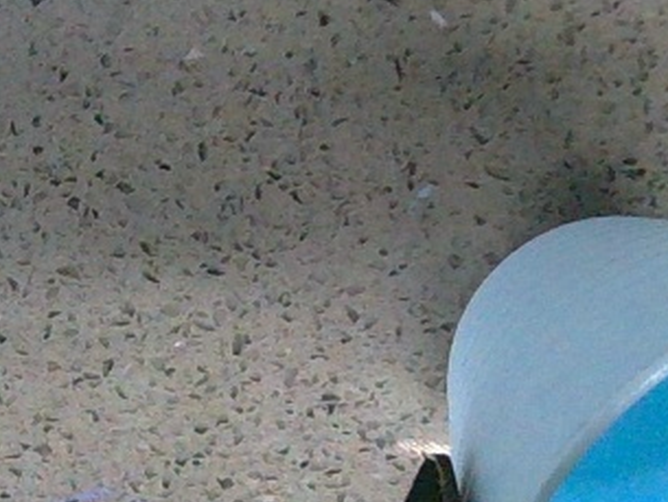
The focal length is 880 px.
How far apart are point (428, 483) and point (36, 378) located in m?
0.10

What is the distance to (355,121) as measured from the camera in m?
0.17

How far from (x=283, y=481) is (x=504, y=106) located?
87mm

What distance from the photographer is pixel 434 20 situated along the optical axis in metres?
0.17

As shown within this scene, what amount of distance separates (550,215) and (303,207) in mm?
50

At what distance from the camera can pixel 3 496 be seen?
169 millimetres

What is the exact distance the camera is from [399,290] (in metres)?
0.17

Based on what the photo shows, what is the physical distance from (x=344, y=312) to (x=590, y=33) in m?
0.07

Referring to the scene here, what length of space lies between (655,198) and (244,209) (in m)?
0.08

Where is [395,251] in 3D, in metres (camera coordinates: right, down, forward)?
(0.012, 0.000, 0.174)

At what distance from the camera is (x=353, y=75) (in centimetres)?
17.4

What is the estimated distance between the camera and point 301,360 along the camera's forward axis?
0.567 feet

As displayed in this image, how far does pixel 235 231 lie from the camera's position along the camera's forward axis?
0.17 metres

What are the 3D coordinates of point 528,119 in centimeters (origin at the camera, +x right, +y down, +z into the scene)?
(3.9, -2.6, 17.5)

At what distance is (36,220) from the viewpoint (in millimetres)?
170

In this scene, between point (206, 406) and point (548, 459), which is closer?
point (548, 459)

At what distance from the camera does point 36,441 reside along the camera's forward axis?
170 millimetres

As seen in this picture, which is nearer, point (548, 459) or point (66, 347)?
point (548, 459)

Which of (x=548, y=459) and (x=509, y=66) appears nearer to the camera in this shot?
(x=548, y=459)

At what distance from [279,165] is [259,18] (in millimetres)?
29

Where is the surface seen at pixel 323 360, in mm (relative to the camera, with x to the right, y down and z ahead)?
(-2, 22, 173)
